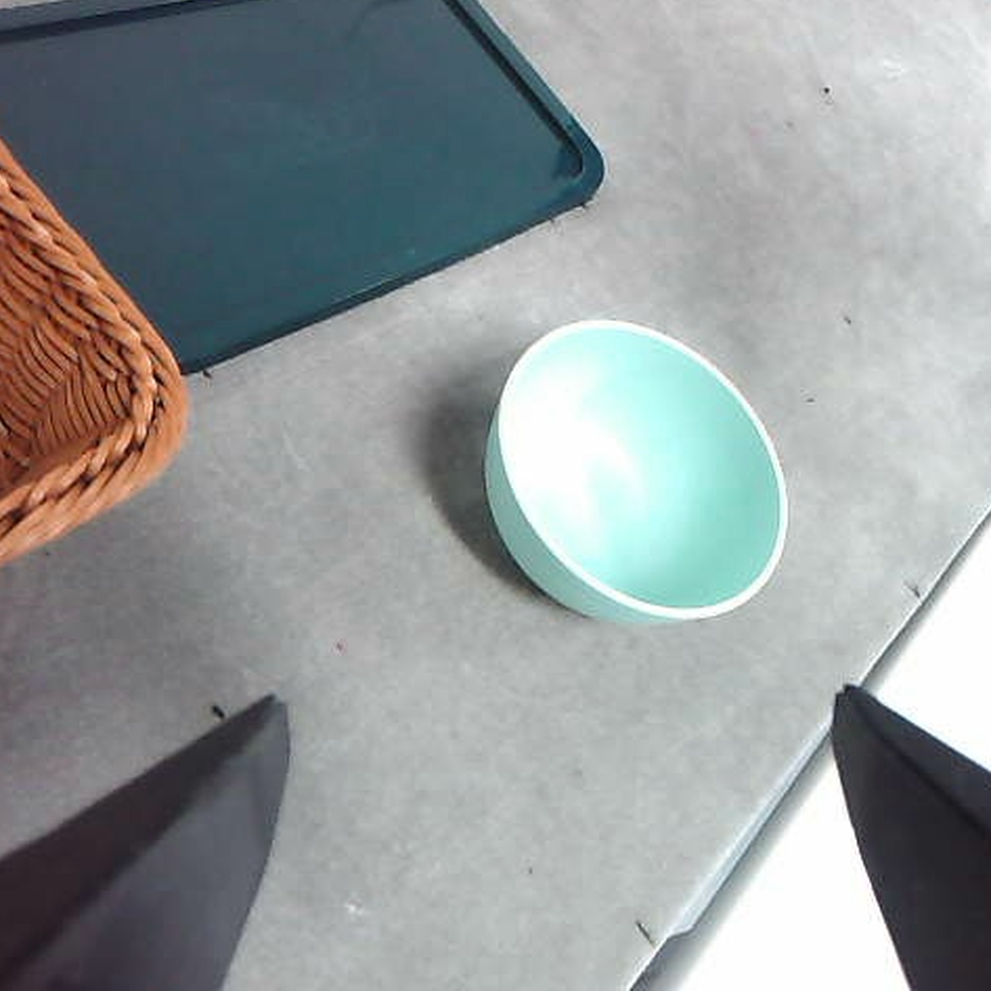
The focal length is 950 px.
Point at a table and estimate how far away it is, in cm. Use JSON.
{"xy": [883, 235], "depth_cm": 58.5}
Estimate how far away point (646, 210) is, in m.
0.495
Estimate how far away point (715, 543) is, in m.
0.369
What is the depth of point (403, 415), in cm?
37.2
